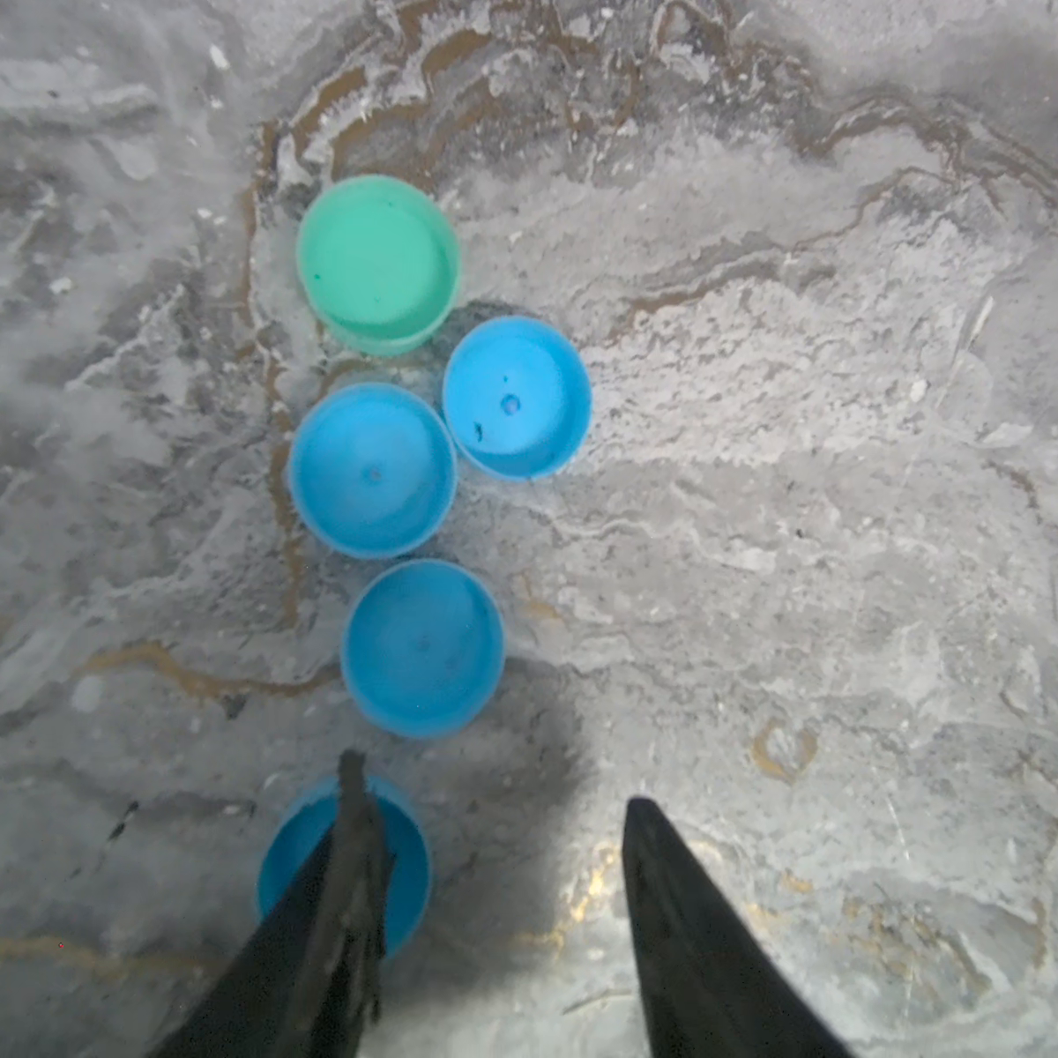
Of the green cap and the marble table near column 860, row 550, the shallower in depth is the green cap.
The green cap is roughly 2.6 centimetres across.
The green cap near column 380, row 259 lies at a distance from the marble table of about 11.0 centimetres.
